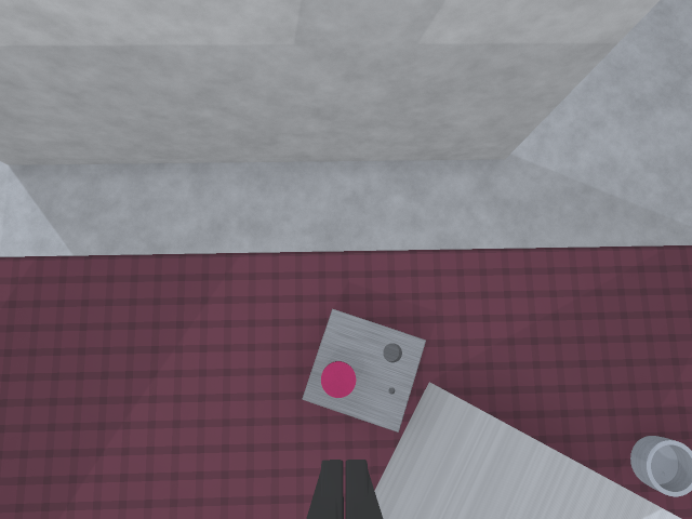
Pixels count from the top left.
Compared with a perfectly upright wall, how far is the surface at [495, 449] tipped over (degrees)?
39°
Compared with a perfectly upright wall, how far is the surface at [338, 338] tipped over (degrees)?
90°
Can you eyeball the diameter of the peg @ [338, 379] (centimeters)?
2.1 centimeters
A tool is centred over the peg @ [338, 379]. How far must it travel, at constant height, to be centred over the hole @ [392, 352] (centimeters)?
3.7 centimeters
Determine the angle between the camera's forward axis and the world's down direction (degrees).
9°
